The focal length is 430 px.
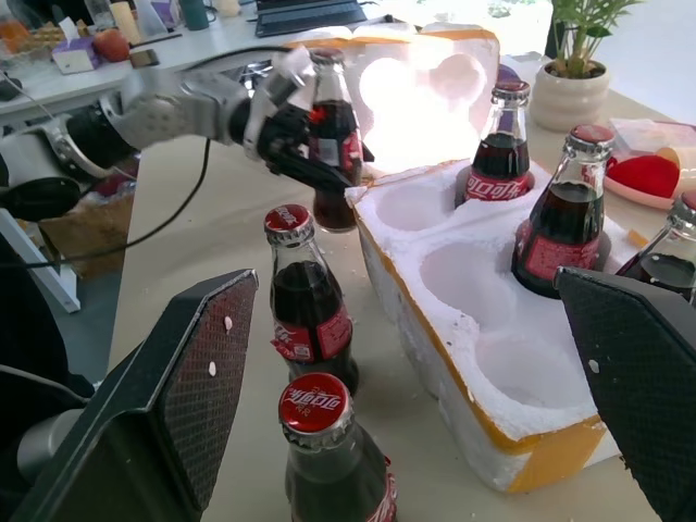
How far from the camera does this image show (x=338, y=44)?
44.5 centimetres

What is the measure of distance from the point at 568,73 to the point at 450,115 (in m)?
0.266

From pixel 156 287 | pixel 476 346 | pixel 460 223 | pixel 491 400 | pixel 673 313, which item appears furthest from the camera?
pixel 156 287

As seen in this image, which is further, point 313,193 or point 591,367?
point 313,193

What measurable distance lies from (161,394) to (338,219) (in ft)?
1.355

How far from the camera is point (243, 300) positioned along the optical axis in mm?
92

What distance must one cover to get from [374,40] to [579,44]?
1.157 ft

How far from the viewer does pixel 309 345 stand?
28.6 centimetres

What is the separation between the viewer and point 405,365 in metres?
0.366

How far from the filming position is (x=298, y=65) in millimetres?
382

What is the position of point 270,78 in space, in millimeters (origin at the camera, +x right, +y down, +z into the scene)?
(-65, -165, 389)

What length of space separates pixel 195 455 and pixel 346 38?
464mm

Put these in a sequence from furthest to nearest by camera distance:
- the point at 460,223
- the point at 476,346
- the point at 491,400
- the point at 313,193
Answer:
1. the point at 313,193
2. the point at 460,223
3. the point at 476,346
4. the point at 491,400

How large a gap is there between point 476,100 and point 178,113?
339 millimetres

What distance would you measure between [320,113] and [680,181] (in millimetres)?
414

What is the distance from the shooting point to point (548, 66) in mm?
648

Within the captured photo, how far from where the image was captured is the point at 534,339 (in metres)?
0.295

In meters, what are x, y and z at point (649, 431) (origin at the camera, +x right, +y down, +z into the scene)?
(0.051, 0.028, 0.070)

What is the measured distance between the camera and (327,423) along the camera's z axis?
16.2 centimetres

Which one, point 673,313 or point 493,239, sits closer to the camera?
point 673,313

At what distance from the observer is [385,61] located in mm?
479

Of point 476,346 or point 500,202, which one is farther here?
point 500,202

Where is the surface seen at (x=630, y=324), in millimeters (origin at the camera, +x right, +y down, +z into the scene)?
(50, 11, 74)
